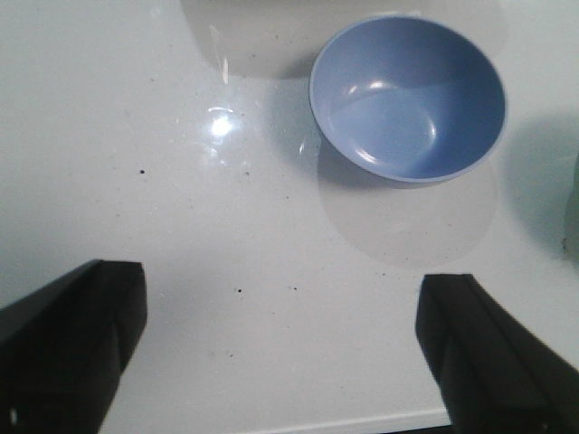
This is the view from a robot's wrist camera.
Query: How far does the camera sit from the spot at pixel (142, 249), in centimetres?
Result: roughly 31.1cm
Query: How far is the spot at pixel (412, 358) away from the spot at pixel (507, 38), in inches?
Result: roughly 11.3in
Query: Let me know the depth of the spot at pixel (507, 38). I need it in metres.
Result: roughly 0.393m
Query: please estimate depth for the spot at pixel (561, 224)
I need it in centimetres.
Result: roughly 32.9cm
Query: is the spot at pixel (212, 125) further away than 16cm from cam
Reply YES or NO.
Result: YES
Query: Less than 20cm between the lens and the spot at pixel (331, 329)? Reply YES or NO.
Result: NO
